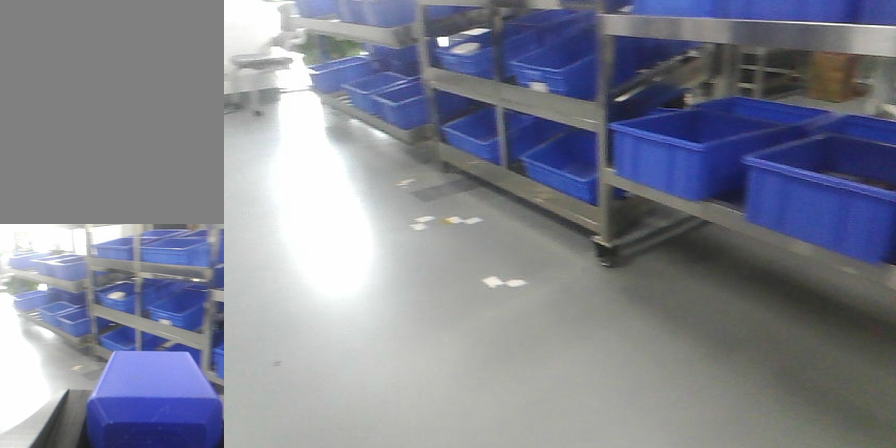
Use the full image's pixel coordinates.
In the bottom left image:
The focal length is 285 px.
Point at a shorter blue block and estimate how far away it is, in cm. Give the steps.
Position in the image: (152, 409)
Edge pixels: (87, 426), (222, 426)
Apparent size = 222 - 87 = 135 px
Real size ~ 4.2 cm
Distance from the camera = focal length * real size / apparent size = 285 * 4.2 / 135 = 8.9 cm
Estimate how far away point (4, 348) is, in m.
3.221
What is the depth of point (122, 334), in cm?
282.7
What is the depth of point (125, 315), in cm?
238.1
